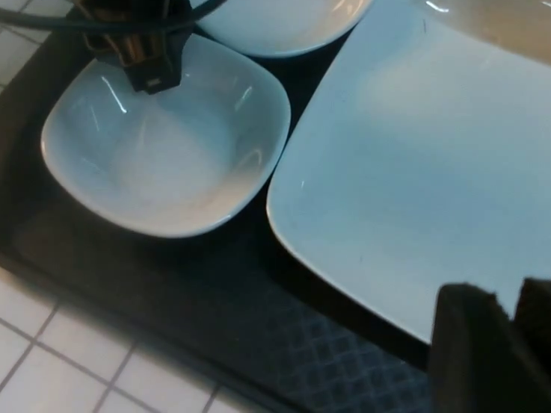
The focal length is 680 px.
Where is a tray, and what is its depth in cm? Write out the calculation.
Position in the image: (211, 294)
Edges: (142, 339), (264, 190)
Size in the image = √((264 − 142)² + (339 − 190)²) = 193 px
Actual size ≈ 10.5 cm
Depth = focal length × actual size ÷ size in the image = 680 × 10.5 ÷ 193 = 37.0 cm
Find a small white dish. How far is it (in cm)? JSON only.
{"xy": [161, 157], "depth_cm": 40.0}
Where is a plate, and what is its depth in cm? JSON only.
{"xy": [499, 157], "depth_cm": 39.8}
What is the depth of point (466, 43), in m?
0.438
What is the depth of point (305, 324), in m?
0.353
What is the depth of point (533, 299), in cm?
10.1
